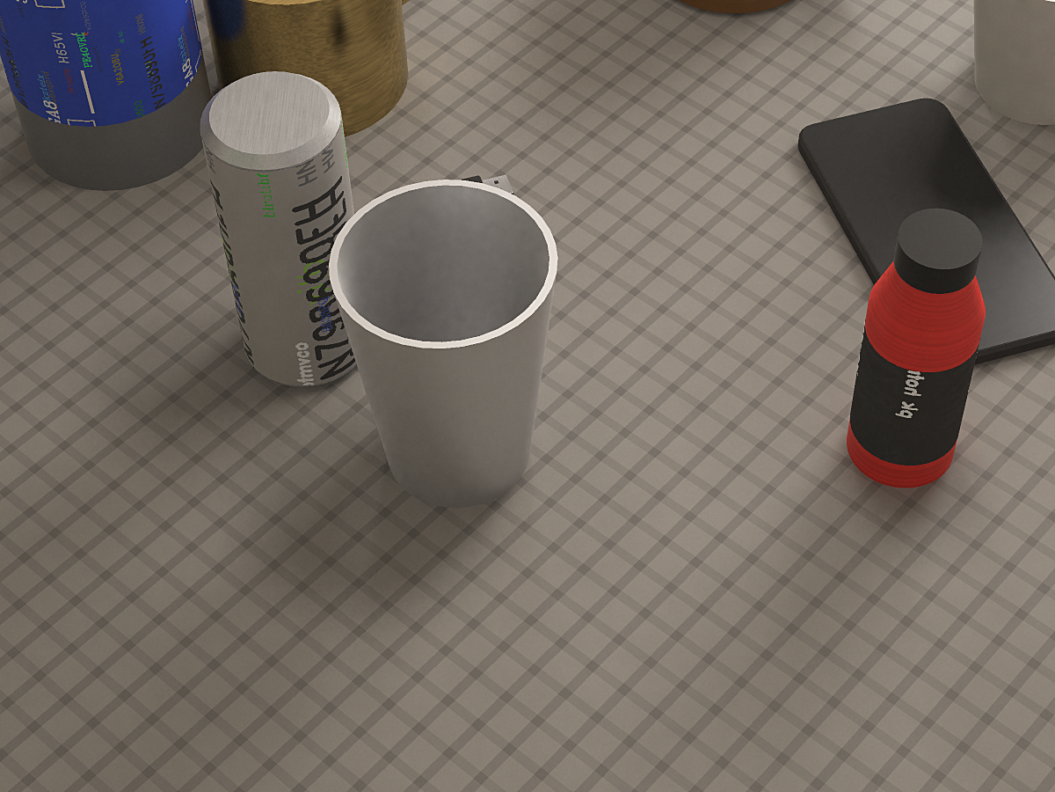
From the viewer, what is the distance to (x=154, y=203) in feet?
3.021

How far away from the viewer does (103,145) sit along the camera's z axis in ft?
2.969

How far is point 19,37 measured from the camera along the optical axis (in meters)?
0.864

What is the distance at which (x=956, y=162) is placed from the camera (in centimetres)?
91.3

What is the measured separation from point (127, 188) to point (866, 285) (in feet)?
1.099

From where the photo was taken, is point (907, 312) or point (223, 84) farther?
point (223, 84)

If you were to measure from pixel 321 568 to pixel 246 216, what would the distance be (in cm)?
13.9

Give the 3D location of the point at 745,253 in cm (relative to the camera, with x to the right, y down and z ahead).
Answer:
(9.5, -6.2, 89.3)

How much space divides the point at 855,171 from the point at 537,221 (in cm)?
21.7

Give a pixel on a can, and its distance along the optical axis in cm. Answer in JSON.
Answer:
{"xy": [281, 220], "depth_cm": 76.9}

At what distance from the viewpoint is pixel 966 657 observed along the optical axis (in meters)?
0.761

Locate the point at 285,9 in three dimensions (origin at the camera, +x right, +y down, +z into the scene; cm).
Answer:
(-10.5, -16.7, 88.1)

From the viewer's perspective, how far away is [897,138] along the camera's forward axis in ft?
3.031

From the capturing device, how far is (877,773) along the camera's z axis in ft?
2.402

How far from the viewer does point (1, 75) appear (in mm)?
978

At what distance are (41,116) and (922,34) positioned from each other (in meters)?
0.415

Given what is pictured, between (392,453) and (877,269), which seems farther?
(877,269)

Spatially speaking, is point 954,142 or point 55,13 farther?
point 954,142

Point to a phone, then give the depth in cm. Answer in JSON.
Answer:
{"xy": [925, 172], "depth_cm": 91.0}
